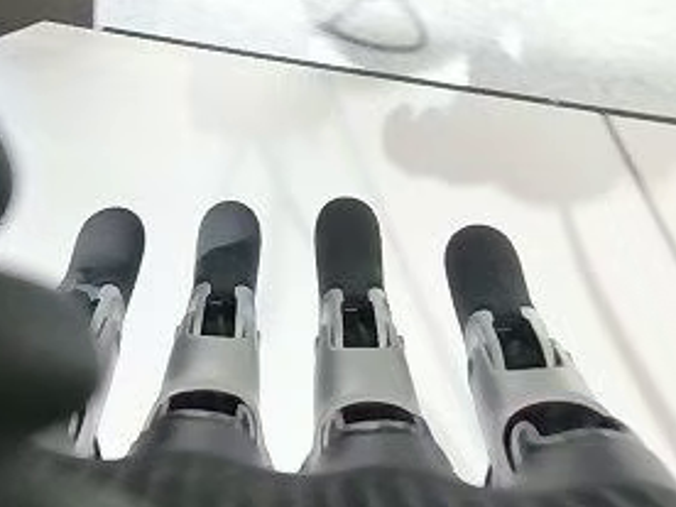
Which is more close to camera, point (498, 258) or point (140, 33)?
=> point (498, 258)
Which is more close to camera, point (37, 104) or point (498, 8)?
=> point (37, 104)
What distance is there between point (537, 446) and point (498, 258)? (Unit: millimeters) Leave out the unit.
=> 43
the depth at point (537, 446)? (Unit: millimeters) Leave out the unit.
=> 89
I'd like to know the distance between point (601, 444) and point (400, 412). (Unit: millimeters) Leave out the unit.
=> 23
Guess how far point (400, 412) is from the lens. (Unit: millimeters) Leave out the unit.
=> 97
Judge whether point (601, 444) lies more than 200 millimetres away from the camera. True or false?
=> False.
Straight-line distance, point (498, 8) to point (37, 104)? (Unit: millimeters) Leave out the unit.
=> 324
